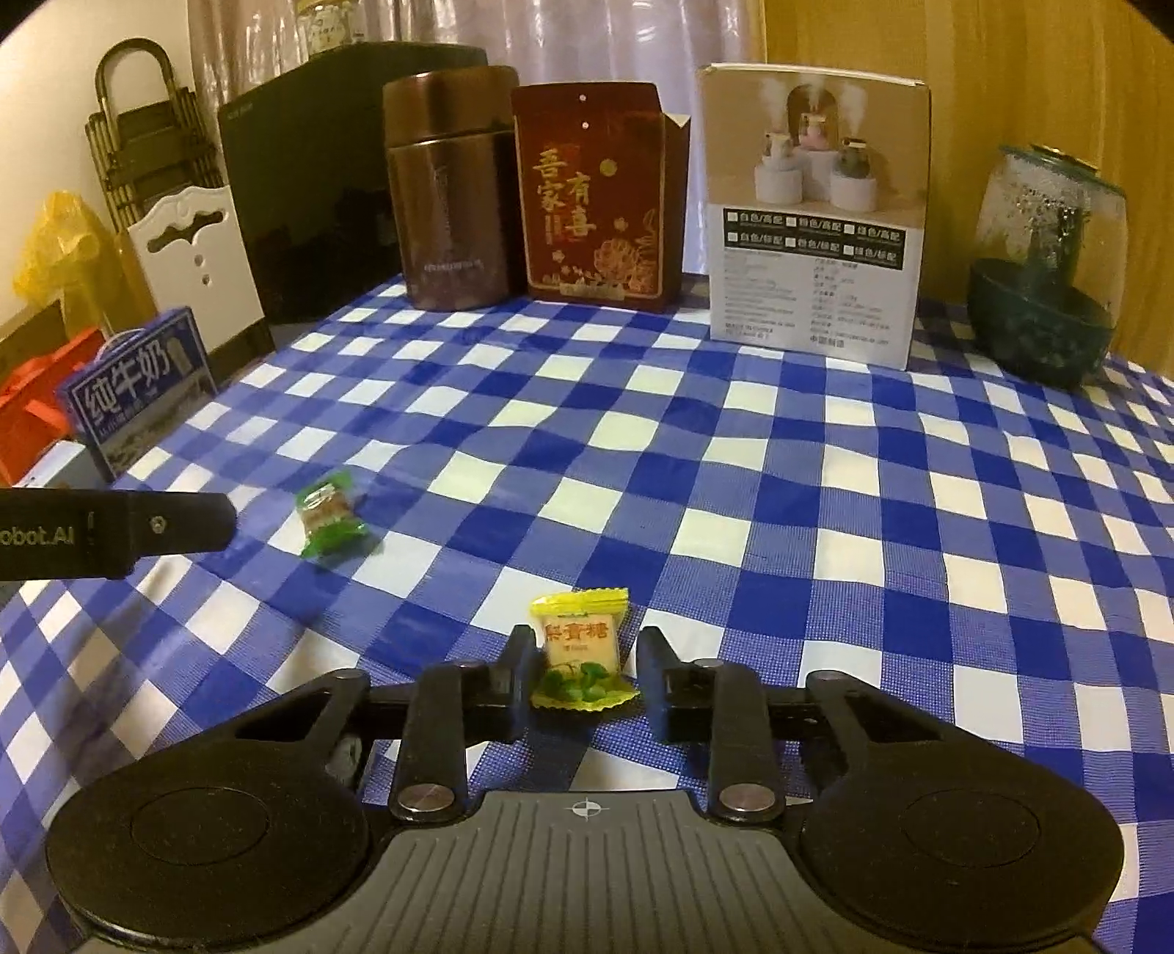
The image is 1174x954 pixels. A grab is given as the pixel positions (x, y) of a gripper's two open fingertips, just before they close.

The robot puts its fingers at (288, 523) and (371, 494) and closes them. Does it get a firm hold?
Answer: Yes

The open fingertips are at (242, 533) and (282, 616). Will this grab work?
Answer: No

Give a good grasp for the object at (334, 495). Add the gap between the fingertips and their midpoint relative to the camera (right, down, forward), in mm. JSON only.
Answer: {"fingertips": [[282, 536], [376, 501]], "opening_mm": 46, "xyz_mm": [-111, 5, 220]}

